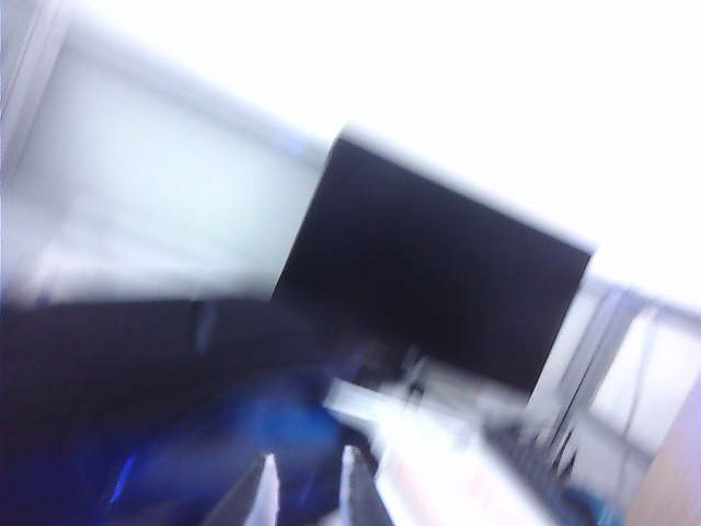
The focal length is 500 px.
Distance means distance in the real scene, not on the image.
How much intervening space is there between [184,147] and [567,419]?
977 millimetres

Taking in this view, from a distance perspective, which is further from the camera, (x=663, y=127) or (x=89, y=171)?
(x=663, y=127)

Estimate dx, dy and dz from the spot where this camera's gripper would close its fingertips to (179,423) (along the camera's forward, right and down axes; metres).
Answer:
(0.284, -0.128, 0.083)

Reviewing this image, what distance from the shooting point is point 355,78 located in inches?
33.83

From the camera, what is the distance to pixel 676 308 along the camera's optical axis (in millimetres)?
979

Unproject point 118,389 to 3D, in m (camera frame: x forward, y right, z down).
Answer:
(0.407, -0.196, 0.102)

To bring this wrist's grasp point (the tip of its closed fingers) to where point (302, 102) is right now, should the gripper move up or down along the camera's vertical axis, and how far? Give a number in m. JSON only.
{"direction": "up", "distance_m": 0.313}

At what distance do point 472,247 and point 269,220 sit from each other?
1.182 feet

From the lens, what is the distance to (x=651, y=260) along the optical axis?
111.4cm

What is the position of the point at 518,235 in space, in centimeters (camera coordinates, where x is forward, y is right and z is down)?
(88.1, 28.1, -5.2)

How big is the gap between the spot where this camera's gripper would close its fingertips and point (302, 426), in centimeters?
47.4

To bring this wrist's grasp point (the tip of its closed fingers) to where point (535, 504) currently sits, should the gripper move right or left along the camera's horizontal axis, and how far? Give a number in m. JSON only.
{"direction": "right", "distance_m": 0.269}

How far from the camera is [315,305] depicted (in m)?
0.822

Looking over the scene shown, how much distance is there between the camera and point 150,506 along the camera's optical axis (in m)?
0.374

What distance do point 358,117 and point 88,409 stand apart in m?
0.646

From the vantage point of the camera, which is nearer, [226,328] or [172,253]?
[226,328]

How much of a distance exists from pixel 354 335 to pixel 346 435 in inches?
10.73

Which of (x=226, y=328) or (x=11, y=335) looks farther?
(x=226, y=328)

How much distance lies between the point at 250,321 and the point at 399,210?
1.150 feet

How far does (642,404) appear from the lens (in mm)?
980

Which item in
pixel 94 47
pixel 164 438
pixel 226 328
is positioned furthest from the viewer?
pixel 94 47

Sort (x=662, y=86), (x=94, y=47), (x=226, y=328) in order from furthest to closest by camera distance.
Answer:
(x=662, y=86)
(x=94, y=47)
(x=226, y=328)

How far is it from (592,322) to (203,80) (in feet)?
3.085

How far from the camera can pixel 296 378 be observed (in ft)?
1.350

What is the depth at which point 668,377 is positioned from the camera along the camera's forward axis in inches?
37.36

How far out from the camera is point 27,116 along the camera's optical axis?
29.67 inches

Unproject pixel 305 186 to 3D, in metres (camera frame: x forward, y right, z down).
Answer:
(0.881, -0.097, -0.137)
